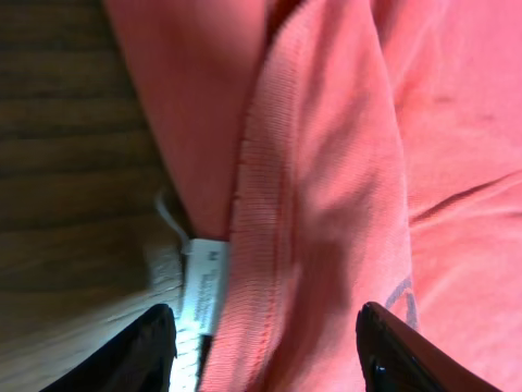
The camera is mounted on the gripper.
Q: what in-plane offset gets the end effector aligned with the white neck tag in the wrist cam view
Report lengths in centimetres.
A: Go 1.7 cm to the left and 0.6 cm up.
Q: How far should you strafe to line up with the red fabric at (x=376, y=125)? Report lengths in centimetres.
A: 3.9 cm to the right, approximately.
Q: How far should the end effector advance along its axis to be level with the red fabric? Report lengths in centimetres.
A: Still 4.9 cm.
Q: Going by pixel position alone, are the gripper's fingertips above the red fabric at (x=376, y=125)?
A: No.
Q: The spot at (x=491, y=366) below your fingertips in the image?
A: Yes.
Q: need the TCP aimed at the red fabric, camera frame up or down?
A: The gripper should go up.
